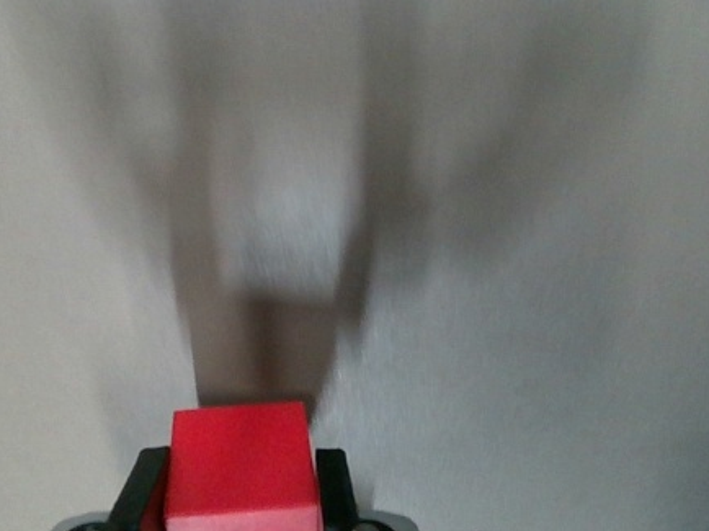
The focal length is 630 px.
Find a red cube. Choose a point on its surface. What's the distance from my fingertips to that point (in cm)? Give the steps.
Where the fingertips would meet: pixel (243, 481), depth ~ 16.4 cm
Red cube: pixel (242, 505), depth ~ 13.5 cm
Forward = object depth - fingertip depth = 13.5 - 16.4 = -2.9 cm
Right of the fingertips ~ 0.2 cm
Down from the fingertips ~ -0.5 cm
Distance = sqrt(forward**2 + right**2 + down**2) = sqrt((-2.9)**2 + 0.2**2 + (-0.5)**2) = 2.9 cm
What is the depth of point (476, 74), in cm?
14.2
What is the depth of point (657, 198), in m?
0.152
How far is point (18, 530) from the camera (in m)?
0.219
